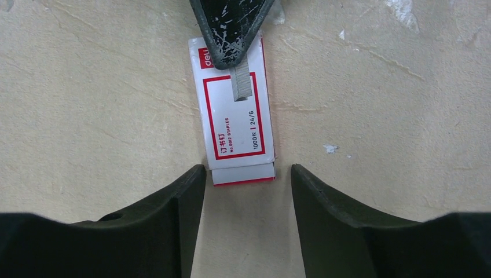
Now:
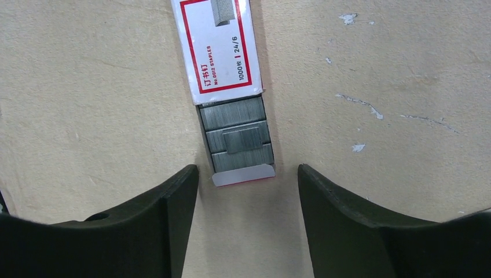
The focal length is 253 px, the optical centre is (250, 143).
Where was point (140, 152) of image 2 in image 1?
hidden
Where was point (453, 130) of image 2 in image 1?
hidden
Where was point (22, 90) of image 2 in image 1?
[19, 137]
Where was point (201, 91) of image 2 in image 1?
moved
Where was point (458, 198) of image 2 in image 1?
out of view
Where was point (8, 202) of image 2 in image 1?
out of view
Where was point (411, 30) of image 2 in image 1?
[380, 170]
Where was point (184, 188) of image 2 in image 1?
on the gripper
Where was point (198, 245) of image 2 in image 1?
out of view
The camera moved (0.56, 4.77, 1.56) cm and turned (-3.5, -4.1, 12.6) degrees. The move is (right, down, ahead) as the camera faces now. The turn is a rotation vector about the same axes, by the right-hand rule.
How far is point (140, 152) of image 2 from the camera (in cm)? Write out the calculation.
Same point in image 1: hidden, so can't triangulate
Depth by eye ≈ 15.3 cm
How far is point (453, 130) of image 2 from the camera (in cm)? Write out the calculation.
Same point in image 1: hidden, so can't triangulate
Depth by eye ≈ 14.4 cm
